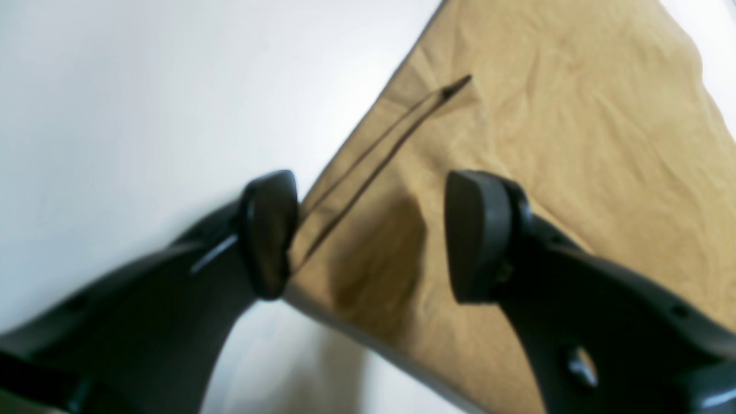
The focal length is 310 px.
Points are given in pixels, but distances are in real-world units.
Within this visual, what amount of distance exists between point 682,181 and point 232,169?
28.7cm

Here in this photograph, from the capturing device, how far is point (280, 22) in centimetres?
11.9

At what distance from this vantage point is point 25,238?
0.298ft

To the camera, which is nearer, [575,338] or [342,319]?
[575,338]

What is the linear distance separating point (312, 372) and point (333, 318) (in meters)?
0.022

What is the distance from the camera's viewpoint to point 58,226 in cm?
9.4

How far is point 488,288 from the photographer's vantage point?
0.284ft

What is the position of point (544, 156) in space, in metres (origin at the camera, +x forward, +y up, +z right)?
(0.167, 0.029, 0.091)

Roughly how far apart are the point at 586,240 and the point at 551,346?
13.3cm

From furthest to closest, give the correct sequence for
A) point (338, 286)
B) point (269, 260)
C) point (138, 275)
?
point (338, 286), point (269, 260), point (138, 275)

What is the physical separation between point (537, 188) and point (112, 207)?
0.596ft

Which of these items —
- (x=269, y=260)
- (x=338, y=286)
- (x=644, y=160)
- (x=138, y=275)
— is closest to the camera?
(x=138, y=275)

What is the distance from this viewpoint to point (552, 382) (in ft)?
0.234

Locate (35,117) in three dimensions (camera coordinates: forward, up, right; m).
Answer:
(0.092, 0.028, -0.102)

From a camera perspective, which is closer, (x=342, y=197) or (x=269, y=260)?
(x=269, y=260)

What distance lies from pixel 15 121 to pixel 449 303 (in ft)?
0.544

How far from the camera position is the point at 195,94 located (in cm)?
10.8

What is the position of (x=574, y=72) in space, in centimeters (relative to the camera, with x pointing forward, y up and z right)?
(18.0, 8.0, 11.6)

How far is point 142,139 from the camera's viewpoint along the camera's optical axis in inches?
4.02

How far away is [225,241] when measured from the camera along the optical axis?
0.248 feet

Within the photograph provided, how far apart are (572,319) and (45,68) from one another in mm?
160

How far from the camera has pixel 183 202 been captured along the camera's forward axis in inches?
4.18

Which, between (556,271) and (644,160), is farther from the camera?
(644,160)
